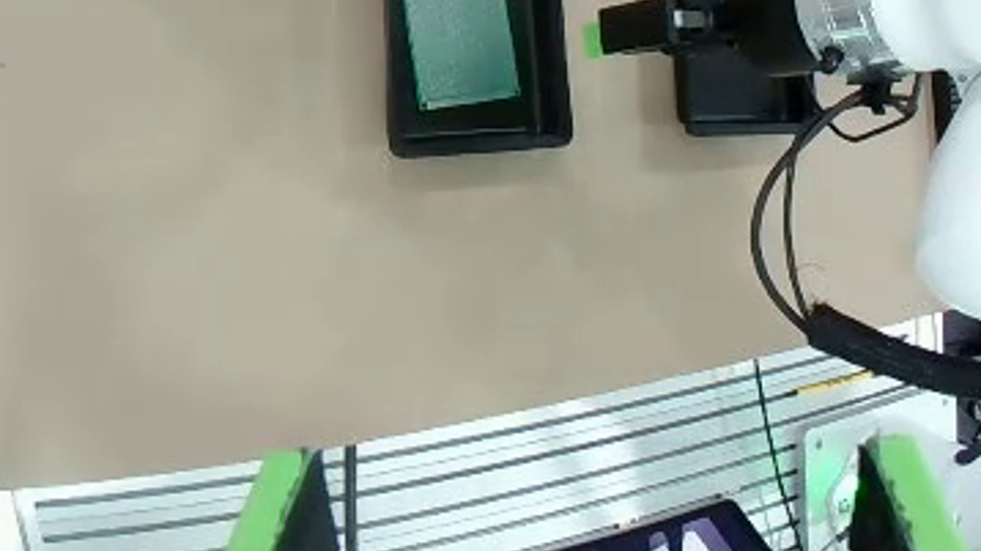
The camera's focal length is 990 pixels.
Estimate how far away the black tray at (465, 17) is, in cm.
73.8
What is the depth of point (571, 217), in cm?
75.1
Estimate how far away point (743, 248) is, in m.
0.830
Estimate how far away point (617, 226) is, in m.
0.771
